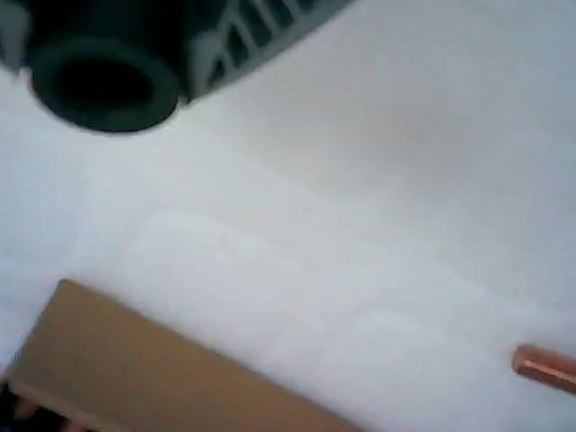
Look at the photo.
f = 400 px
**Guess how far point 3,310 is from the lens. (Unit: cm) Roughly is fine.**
It's roughly 20 centimeters from the lens.

